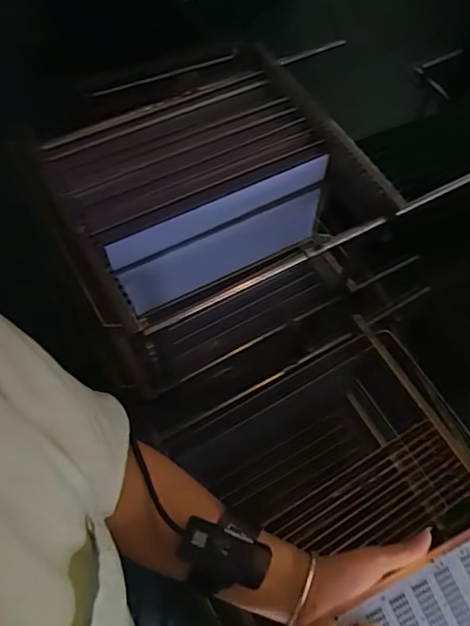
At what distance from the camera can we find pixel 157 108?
0.81 m

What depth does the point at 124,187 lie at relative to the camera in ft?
2.42

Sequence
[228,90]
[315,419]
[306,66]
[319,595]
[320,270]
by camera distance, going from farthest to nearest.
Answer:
[306,66]
[315,419]
[320,270]
[228,90]
[319,595]

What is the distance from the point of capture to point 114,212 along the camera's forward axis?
27.91 inches

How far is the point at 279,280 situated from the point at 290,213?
0.424 feet

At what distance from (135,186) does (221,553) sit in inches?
20.45

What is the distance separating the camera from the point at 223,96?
817 mm

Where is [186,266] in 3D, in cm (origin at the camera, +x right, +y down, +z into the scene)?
(-7.6, -7.3, 81.3)

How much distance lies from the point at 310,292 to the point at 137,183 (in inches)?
14.79

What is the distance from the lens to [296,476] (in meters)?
1.04

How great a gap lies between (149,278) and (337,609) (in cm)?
52.4

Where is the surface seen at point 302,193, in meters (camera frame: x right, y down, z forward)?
(0.110, -0.193, 0.840)

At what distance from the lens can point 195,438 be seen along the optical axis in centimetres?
83.0

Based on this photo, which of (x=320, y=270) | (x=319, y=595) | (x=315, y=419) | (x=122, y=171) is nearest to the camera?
(x=319, y=595)

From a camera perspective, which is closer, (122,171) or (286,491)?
(122,171)

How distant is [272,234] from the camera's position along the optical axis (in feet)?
2.86

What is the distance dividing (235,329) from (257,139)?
31.7cm

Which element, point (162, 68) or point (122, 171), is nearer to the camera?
point (122, 171)

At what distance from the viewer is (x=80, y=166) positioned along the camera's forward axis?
29.26 inches

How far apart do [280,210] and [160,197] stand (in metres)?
0.21

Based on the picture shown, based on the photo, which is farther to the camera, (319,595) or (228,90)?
(228,90)

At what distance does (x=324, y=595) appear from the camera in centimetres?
41.8

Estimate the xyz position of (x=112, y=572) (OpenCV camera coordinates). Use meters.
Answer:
(-0.071, 0.151, 0.296)
